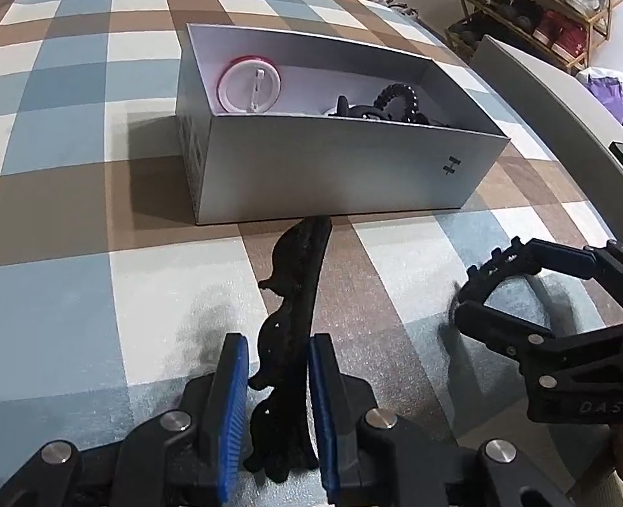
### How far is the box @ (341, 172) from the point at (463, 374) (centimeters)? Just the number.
11.7

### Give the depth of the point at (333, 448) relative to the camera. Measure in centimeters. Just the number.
7.3

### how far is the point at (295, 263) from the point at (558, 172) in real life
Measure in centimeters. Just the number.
38.4

